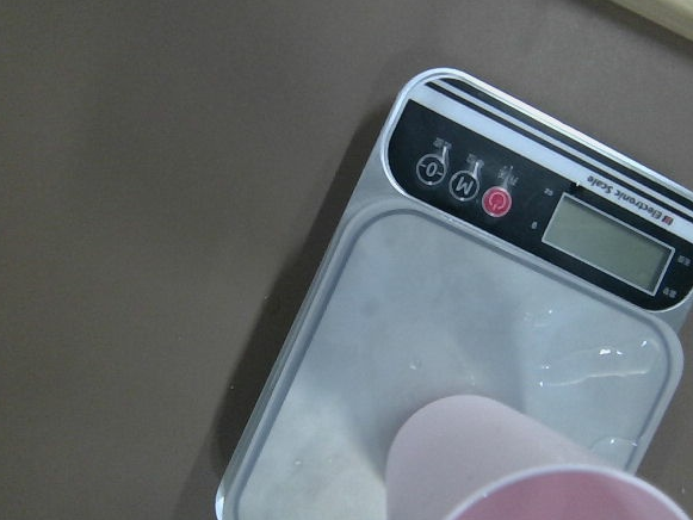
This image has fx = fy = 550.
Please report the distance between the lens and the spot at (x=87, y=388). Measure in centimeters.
The camera is 22.9 centimeters from the spot at (x=87, y=388).

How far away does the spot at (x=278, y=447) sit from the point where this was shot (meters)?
Estimated at 0.200 meters.

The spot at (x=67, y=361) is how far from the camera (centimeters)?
Depth: 22.7 centimeters.

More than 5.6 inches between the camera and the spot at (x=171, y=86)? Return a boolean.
True

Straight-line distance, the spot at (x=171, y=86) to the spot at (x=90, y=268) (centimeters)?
Somewhere around 8.0 centimeters.

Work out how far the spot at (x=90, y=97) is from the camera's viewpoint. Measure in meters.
Approximately 0.218 meters.

